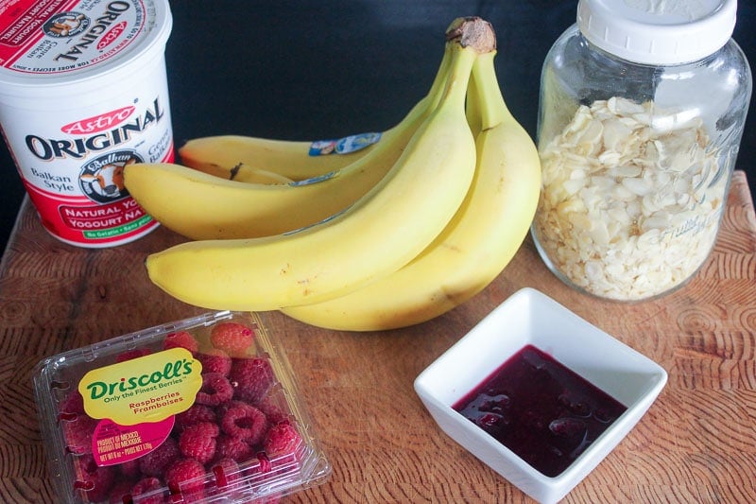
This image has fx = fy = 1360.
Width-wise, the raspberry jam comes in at 70 mm.
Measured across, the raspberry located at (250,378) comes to 21 mm.
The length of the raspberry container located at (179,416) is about 128 mm.
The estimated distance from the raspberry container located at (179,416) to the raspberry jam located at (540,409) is 175 mm.
